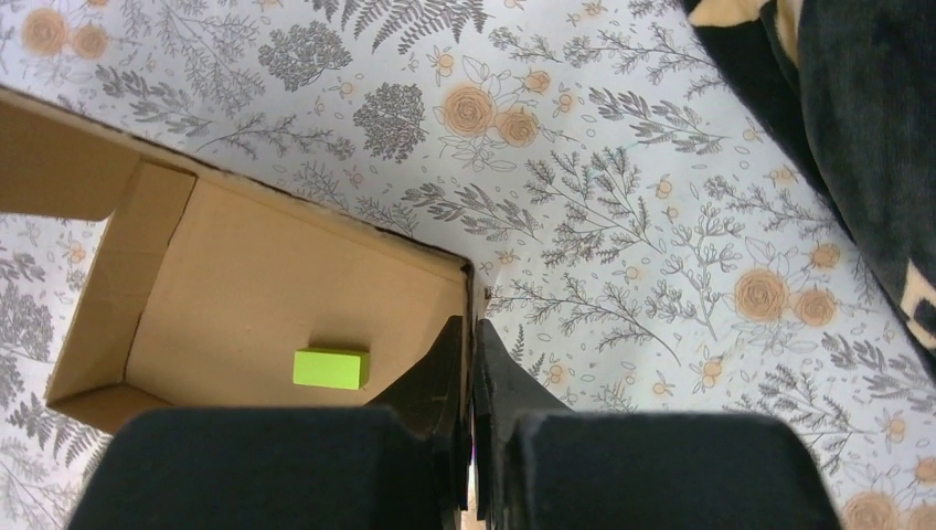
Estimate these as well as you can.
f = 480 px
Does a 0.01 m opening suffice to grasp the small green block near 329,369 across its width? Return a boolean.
false
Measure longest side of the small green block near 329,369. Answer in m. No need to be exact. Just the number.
0.05
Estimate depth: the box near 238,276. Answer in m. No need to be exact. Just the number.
0.37
